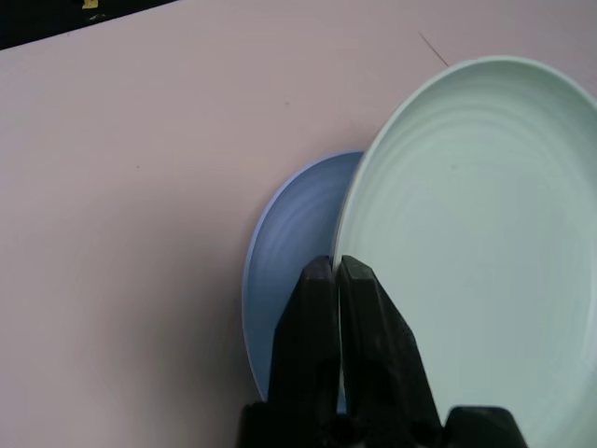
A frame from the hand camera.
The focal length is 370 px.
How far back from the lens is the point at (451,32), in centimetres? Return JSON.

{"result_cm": 38.7}

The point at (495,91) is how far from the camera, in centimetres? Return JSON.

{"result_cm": 14.4}

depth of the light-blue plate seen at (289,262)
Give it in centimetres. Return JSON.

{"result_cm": 19.7}

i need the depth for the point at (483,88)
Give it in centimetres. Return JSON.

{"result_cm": 14.2}

